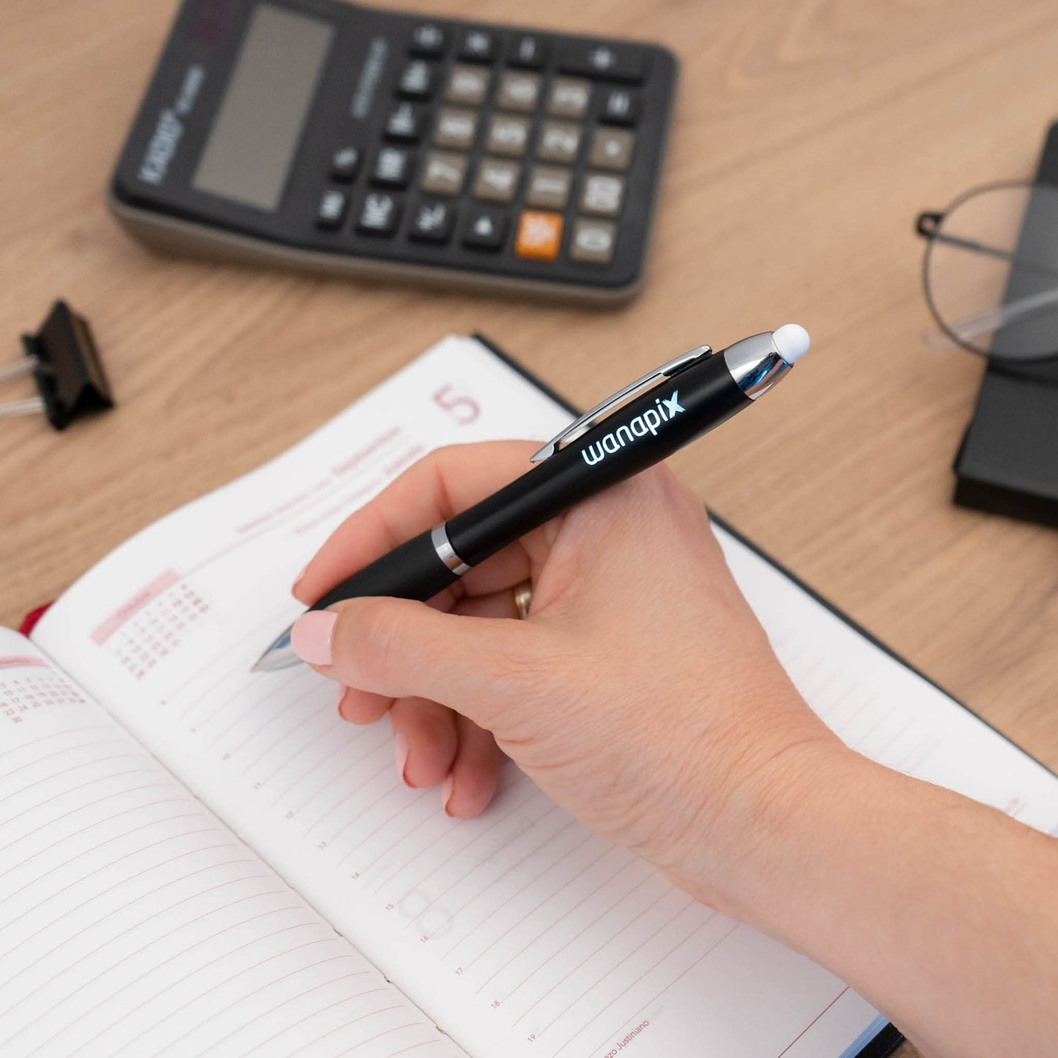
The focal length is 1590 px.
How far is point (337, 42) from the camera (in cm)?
44.6
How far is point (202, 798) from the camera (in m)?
0.355
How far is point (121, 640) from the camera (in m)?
0.371
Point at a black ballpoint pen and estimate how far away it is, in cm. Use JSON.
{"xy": [575, 468], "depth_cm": 32.3}
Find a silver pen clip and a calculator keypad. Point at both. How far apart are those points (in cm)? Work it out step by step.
Silver pen clip: pixel (618, 400), depth ≈ 33.4 cm
Calculator keypad: pixel (496, 149), depth ≈ 42.8 cm
Gap in the image plane ≈ 8.0 cm
Depth gap = 42.8 − 33.4 = 9.4 cm
Straight-line distance = √(gap in the image plane² + depth gap²) = √(8.0² + 9.4²) = 12.3 cm
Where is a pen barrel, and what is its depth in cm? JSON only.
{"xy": [602, 457], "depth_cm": 32.0}
